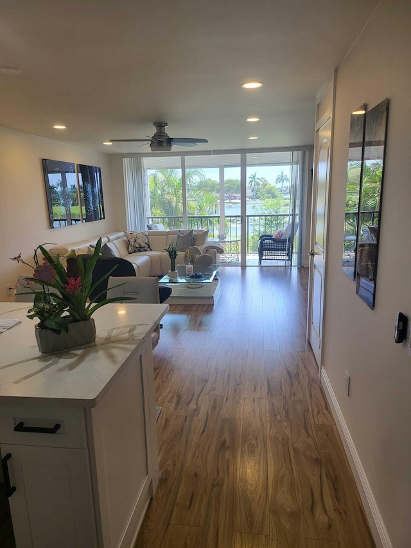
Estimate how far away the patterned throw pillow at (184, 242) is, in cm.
681.6
